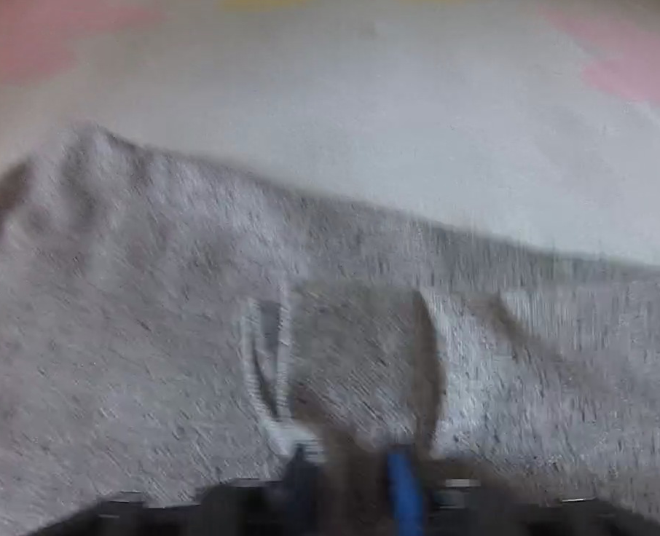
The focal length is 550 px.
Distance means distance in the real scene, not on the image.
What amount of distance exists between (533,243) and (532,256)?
15 millimetres

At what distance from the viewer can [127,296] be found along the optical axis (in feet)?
0.639

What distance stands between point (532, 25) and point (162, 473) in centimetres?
43.8

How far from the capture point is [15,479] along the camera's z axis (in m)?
0.147

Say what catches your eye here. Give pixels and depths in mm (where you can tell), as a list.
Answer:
- flowered blanket (364, 103): 310 mm
- white drawstring (267, 371)

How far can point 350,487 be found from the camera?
0.140 m

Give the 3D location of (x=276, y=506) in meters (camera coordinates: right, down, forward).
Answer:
(-0.011, 0.045, 0.097)

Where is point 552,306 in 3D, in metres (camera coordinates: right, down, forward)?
(0.081, 0.013, 0.189)

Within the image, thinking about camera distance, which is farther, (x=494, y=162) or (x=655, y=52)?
(x=655, y=52)

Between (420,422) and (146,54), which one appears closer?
(420,422)

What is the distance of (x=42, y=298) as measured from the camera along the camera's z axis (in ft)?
0.629

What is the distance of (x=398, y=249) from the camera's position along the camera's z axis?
22.3 centimetres

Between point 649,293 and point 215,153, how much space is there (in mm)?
215

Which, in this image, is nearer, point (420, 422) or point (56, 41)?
point (420, 422)

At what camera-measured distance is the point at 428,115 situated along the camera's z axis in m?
0.306

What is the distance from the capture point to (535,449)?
0.150m

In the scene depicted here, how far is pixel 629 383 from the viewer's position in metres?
0.170

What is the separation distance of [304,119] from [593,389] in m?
0.204
